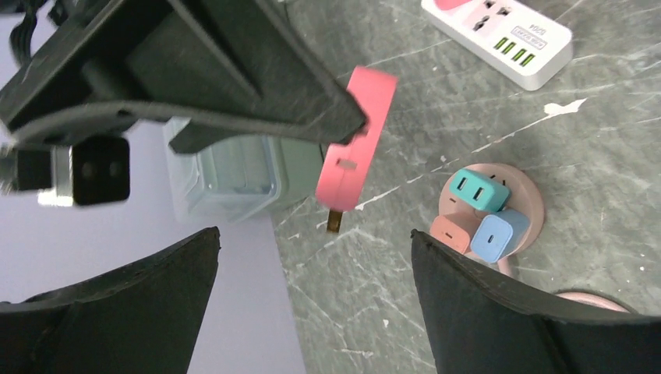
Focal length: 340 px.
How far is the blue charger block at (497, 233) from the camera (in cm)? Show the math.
Actual size: about 3.7 cm
Opposite edges: (481, 223), (516, 245)
Size in the image = sqrt((516 - 481)^2 + (245 - 223)^2) = 41 px
Distance = focal length * actual size / size in the image = 340 * 3.7 / 41 = 30.7 cm
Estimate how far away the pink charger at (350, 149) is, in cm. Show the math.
Actual size: about 1.5 cm
Opposite edges: (333, 144), (372, 157)
Size in the image = sqrt((372 - 333)^2 + (157 - 144)^2) = 41 px
Distance = focal length * actual size / size in the image = 340 * 1.5 / 41 = 12.4 cm
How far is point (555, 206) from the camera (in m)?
0.32
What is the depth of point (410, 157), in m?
0.45
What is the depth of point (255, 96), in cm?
11.6
